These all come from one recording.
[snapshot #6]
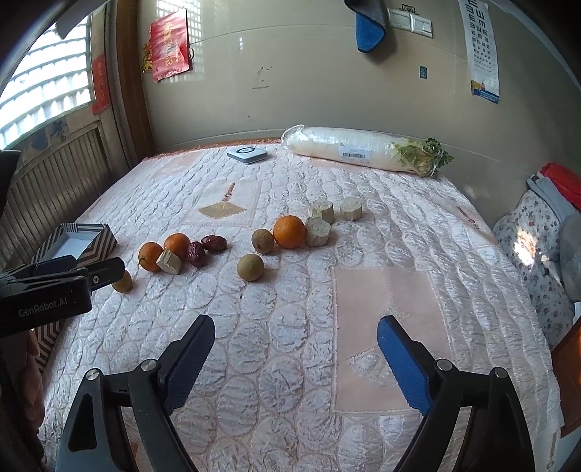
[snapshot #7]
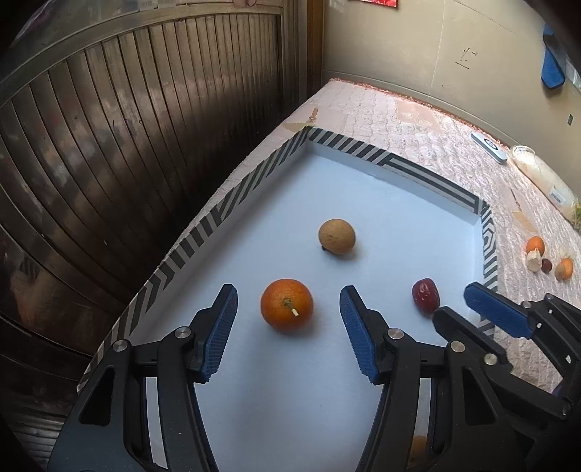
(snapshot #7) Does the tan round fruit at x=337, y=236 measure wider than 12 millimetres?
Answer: yes
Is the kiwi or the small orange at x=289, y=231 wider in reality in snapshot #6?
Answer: the small orange
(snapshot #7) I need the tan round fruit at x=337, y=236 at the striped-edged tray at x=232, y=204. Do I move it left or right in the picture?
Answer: left
